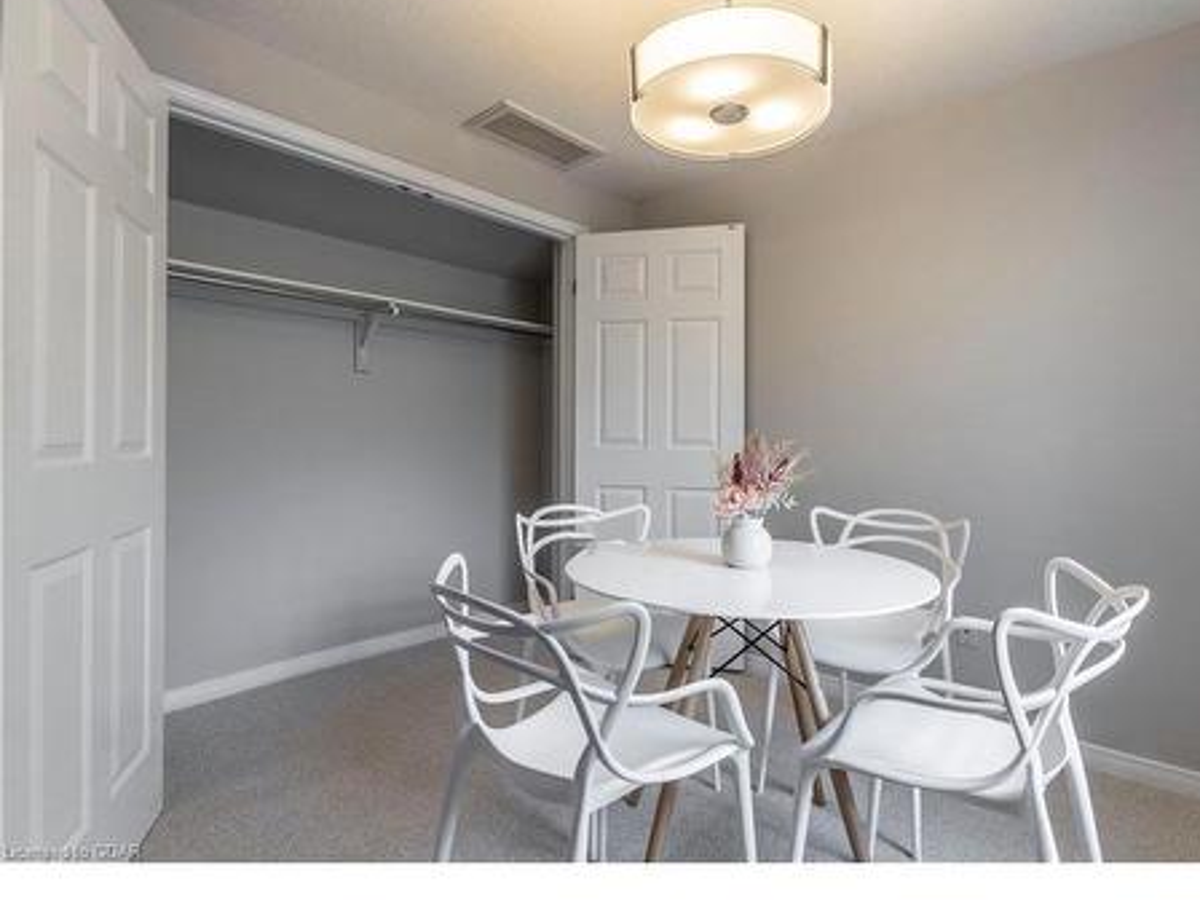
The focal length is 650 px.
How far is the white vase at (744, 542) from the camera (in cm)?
178.4
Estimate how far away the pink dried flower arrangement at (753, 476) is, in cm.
176.4
